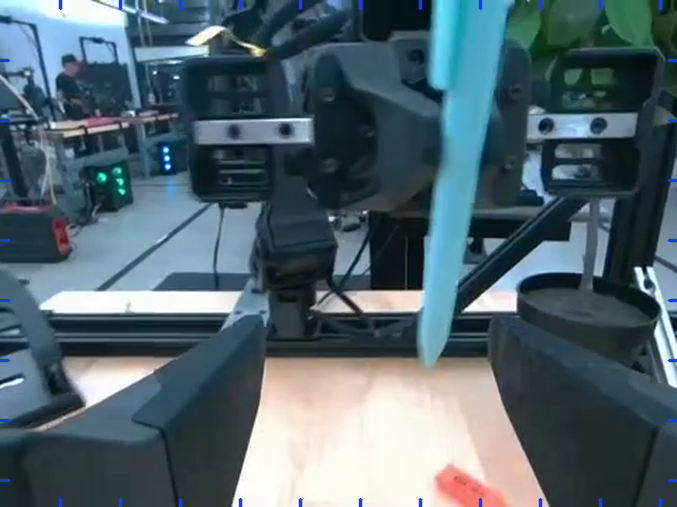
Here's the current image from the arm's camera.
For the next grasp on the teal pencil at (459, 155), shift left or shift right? right
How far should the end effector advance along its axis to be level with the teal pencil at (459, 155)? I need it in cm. 1.0 centimeters
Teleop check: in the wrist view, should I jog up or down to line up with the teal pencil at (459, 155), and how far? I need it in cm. up by 4.2 centimeters
